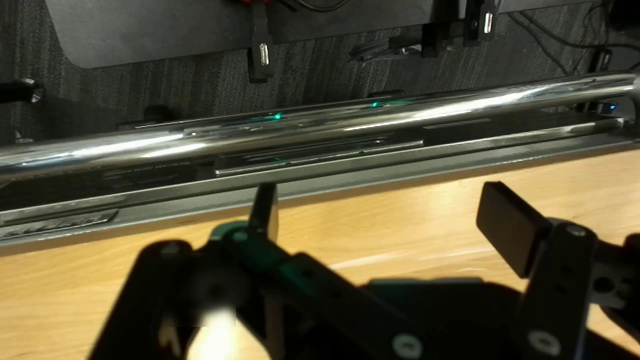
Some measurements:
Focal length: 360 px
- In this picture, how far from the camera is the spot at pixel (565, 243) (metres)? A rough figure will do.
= 0.10
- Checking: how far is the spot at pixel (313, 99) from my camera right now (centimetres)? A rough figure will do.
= 113
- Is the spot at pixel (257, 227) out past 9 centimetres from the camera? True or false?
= true
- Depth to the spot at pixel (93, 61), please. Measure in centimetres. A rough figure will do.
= 32
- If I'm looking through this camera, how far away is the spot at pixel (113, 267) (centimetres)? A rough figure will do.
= 25
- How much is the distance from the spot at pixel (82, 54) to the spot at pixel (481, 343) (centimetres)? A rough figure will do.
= 37
